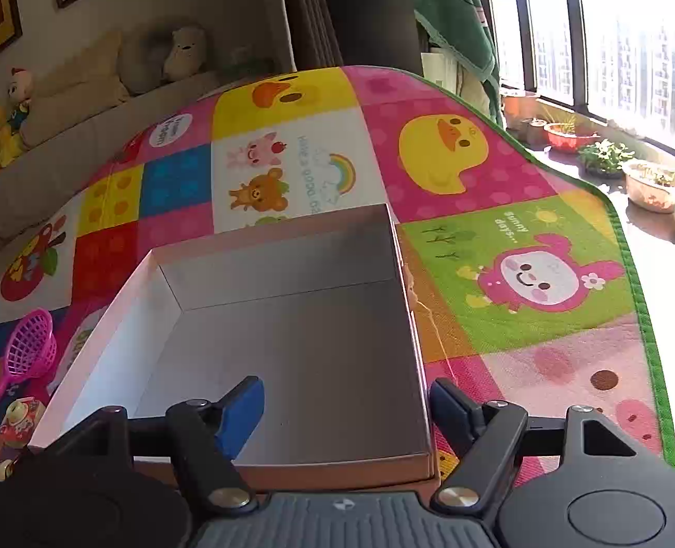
When you look at this photo, can you tell me which of the two, the scoop at pixel column 30, row 351 or the open pink cardboard box at pixel column 90, row 361, is positioned farther away from the camera that took it? scoop
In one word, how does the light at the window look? Bright
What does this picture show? A gripper is in front of an empty, open box on a colorful cartoon-patterned mat, with a sofa and a sunny window behind.
How far does the point at column 548, row 155 lie from the point of view of this shot (centimetres)? 196.8
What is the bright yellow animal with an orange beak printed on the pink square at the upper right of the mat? A cartoon duck
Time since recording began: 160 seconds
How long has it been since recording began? 160 seconds
Need depth of the point at column 414, row 217 from the camera. In centimetres, please. 40.6
